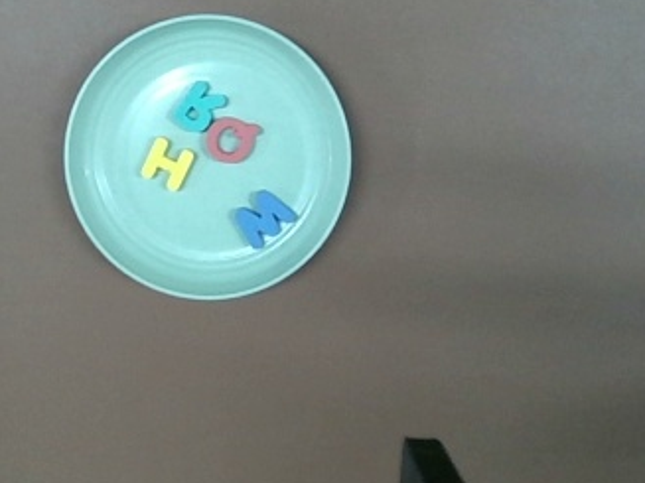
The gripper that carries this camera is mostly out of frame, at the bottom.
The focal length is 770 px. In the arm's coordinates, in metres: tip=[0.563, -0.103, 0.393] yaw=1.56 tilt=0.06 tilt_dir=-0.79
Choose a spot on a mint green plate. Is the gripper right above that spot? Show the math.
Mint green plate: at (182, 243)
Spot straight below the gripper: (234, 203)
Error right in the image ≈ -0.038 m
Error up in the image ≈ -0.029 m
Image right, in the arm's axes = (cos(yaw), sin(yaw)) = (cos(1.56), sin(1.56)) = (0.011, 1.000)
Image up, in the arm's axes = (-sin(yaw), cos(yaw)) = (-1.000, 0.011)
Move = error right * image right + error up * image up = -0.038 * (0.011, 1.000) + (-0.029) * (-1.000, 0.011) = (0.029, -0.038) m
Goal = tip + move = (0.563, -0.103) + (0.029, -0.038) = (0.592, -0.141) m
Length of the move = sqrt(0.029^2 + (-0.038)^2) = 0.048 m
Lined up (within 0.02 m)? 0.048 >= 0.02, so no
